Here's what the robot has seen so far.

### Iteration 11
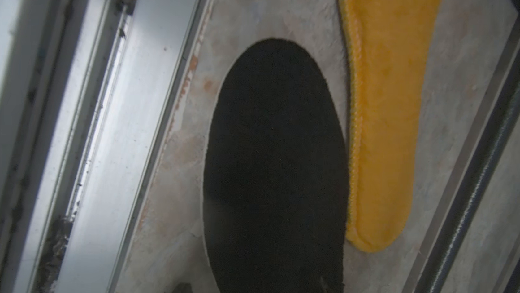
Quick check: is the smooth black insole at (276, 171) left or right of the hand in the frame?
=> Right.
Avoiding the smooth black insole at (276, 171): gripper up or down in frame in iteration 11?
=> Down.
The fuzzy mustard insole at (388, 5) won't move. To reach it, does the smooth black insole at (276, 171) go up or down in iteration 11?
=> Up.

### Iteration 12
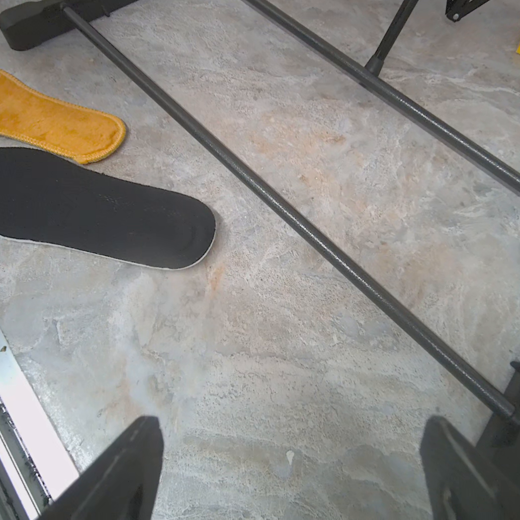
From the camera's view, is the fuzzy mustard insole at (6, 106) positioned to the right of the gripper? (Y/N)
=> N.
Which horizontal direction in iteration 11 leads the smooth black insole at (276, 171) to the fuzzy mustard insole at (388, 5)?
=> Right.
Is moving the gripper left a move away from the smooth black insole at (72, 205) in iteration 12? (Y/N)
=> N.
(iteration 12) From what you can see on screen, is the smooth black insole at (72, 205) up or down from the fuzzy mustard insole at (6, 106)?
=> Down.
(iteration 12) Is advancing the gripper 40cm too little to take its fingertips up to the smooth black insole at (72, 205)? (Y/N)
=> N.
